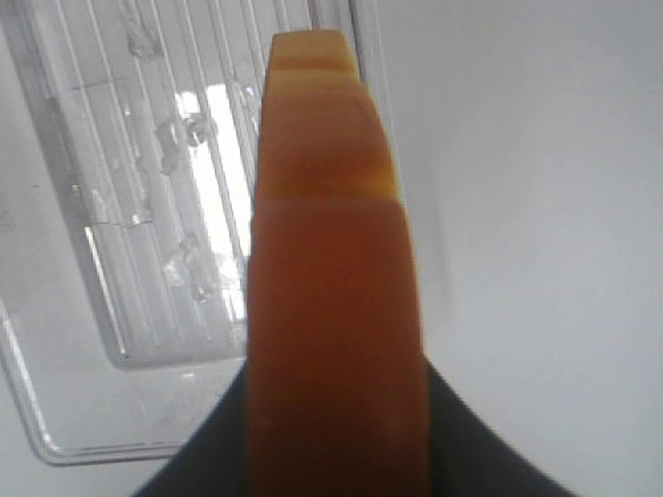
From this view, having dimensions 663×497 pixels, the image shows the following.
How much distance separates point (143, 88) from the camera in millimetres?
233

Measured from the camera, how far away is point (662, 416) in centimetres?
26.0

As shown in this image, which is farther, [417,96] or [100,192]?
[100,192]

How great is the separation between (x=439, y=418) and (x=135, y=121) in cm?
18.4

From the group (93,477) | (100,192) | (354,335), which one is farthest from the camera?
(93,477)

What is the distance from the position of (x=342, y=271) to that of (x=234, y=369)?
0.203 m

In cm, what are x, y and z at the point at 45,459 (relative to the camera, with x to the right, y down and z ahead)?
(-12.5, 9.2, 29.3)

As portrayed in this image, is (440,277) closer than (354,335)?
No

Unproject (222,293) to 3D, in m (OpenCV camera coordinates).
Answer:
(-0.043, 0.018, 0.259)

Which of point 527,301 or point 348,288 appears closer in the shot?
point 348,288

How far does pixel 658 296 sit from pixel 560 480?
0.086 metres

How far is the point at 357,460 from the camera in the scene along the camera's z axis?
0.074 meters

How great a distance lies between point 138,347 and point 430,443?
0.208m

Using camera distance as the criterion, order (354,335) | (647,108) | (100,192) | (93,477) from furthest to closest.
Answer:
(93,477)
(100,192)
(647,108)
(354,335)

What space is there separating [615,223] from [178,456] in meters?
0.196

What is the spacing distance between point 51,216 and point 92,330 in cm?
4.9

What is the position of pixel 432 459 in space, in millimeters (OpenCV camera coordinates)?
(12, 25, 81)

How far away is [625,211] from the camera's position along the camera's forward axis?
0.234 meters

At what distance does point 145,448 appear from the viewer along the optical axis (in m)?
0.283

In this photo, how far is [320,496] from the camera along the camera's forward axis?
0.074 meters

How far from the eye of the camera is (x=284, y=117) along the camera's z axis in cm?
10.2

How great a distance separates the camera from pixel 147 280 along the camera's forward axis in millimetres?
260

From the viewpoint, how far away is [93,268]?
26.0 cm
